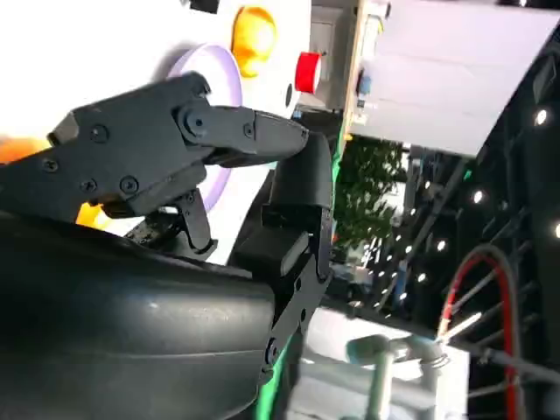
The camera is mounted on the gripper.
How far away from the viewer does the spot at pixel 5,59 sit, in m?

0.178 m

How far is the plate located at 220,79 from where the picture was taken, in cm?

41.0 cm

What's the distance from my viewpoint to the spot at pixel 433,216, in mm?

4931 mm

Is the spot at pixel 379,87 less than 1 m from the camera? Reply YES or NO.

NO

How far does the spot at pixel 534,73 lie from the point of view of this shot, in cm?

355.1 cm

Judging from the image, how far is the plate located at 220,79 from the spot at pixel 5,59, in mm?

256 mm

